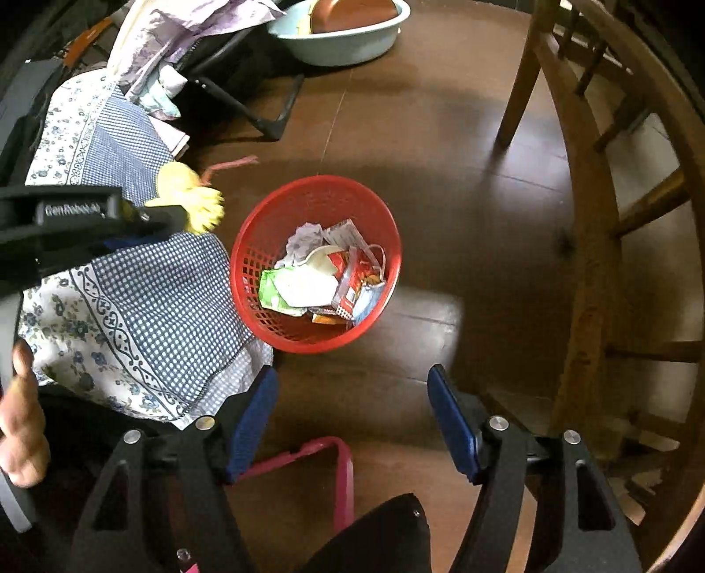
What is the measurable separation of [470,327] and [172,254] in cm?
44.6

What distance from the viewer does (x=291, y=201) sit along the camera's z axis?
0.33 m

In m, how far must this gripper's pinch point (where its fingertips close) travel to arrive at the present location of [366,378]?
0.33

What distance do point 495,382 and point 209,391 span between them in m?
0.42

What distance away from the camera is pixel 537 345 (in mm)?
390

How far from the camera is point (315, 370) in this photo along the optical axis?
1.535ft

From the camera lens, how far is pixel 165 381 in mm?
199

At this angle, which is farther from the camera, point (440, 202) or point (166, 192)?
point (440, 202)

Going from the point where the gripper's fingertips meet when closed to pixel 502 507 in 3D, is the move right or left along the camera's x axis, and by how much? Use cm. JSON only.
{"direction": "right", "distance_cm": 3.3}

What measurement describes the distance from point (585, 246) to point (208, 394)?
362 millimetres

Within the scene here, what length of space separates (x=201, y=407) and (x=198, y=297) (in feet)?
0.44

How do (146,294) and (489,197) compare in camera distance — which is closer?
(146,294)

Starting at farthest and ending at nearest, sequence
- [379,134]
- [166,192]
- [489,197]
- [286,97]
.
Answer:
[286,97] > [379,134] > [489,197] > [166,192]

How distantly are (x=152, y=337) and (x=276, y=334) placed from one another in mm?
141

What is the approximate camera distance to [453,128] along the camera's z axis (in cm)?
46.7

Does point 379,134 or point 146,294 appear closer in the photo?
point 146,294

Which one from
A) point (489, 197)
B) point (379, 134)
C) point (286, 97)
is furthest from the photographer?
point (286, 97)

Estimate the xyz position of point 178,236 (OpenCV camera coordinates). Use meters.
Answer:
(-0.222, -0.081, 0.285)

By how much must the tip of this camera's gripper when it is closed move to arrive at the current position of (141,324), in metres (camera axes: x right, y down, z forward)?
(-0.198, -0.015, 0.066)

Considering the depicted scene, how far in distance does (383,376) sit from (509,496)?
0.41 m

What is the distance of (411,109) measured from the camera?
19.40 inches

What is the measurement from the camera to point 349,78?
541 millimetres

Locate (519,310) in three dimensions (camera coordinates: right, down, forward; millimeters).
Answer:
(285, 16, 406)

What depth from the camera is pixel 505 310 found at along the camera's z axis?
41.1 centimetres

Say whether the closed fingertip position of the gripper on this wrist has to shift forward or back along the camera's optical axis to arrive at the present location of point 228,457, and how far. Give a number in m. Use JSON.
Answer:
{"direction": "back", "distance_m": 0.067}

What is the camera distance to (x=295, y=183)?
0.31 metres

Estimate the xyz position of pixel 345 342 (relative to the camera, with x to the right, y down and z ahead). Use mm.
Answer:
(-9, 42, 271)
